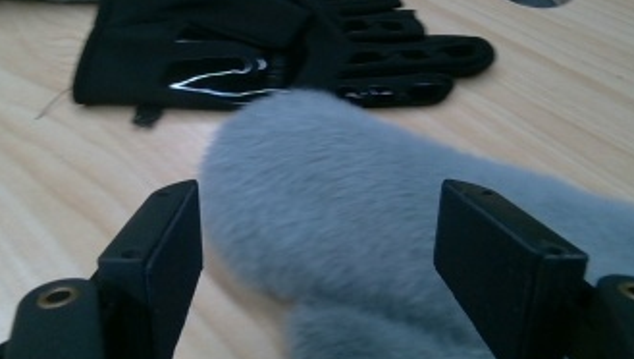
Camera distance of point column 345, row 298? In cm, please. Around 13.5 cm.
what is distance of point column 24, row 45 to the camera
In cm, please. Around 23.7 cm.
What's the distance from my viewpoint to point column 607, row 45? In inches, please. 9.8 in.
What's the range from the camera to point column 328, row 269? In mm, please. Maybe 133 mm.
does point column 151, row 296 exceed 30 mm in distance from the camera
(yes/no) yes
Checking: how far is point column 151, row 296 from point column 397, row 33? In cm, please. Looks like 20.4 cm.
